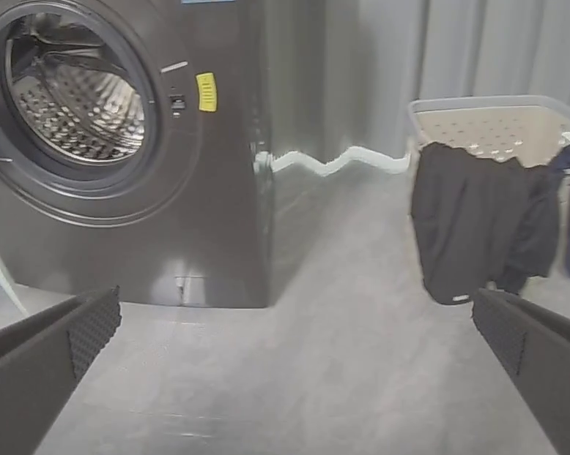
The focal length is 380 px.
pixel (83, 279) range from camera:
76 centimeters
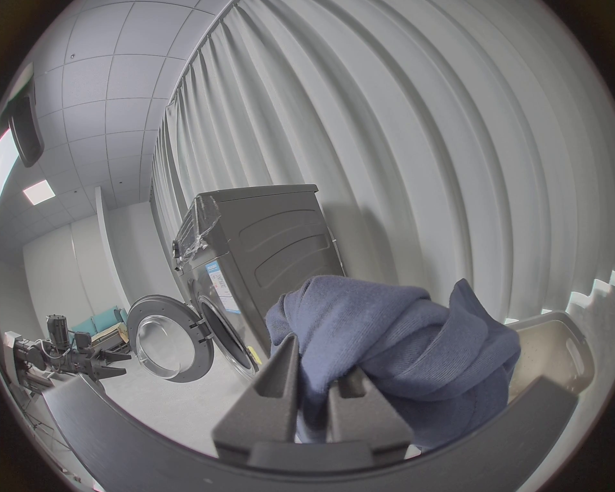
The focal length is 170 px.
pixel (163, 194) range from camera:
175 centimeters
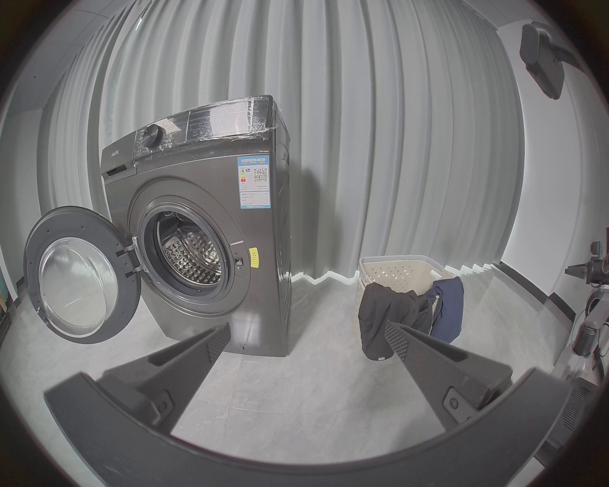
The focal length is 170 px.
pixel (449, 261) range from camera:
113 centimeters
